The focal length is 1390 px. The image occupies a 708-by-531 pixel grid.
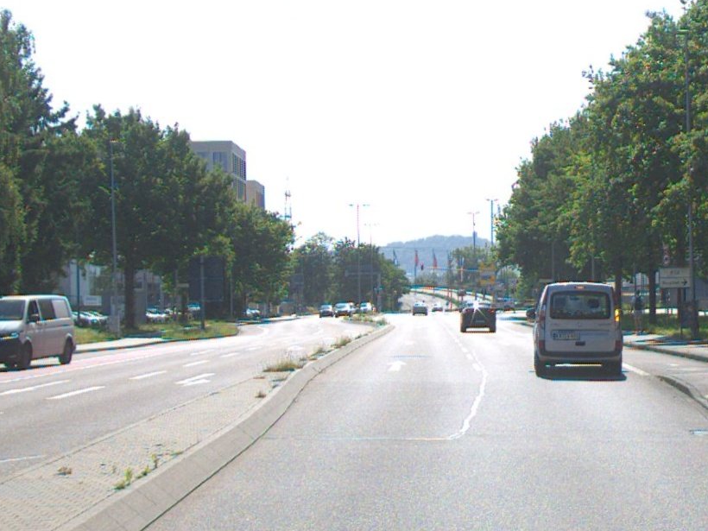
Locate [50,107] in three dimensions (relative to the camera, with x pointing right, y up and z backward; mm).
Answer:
(-14159, 7074, -68737)

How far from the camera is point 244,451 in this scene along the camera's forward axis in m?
13.9

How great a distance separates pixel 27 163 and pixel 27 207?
1866 millimetres

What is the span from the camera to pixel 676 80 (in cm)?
5123

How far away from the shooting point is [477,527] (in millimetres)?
9256

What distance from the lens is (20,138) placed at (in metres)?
60.6

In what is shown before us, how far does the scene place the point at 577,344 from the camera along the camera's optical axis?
2691 centimetres

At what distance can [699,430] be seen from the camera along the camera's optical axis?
1625cm

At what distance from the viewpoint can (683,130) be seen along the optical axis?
160 feet

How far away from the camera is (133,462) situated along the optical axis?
11663 mm

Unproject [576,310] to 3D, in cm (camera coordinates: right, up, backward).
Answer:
(435, -84, -2710)

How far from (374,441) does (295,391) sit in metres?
7.01

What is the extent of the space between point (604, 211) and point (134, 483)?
63409 millimetres

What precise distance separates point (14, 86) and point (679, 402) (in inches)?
1620

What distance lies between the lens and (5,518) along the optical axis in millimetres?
8692

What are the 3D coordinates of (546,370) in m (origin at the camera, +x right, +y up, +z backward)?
(3.79, -1.98, -27.35)

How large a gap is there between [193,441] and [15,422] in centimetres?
670

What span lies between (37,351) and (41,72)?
98.2 ft
